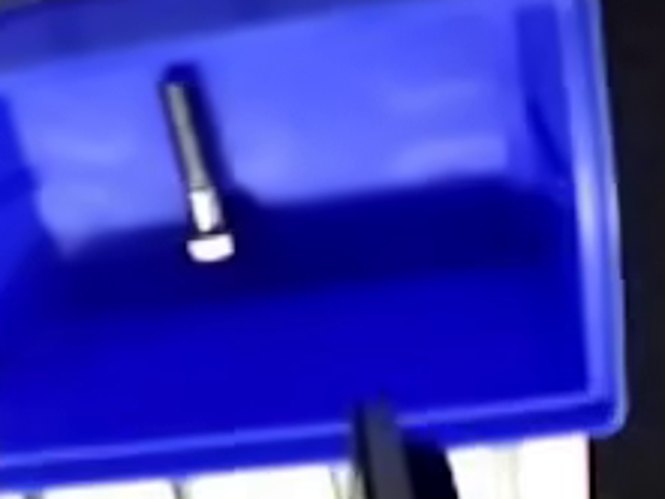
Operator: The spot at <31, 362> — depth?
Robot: around 300 millimetres
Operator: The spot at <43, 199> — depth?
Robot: around 310 millimetres
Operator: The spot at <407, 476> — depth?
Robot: around 145 millimetres
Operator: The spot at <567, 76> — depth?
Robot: around 223 millimetres
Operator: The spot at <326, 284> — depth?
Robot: around 314 millimetres
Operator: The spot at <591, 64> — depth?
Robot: around 217 millimetres
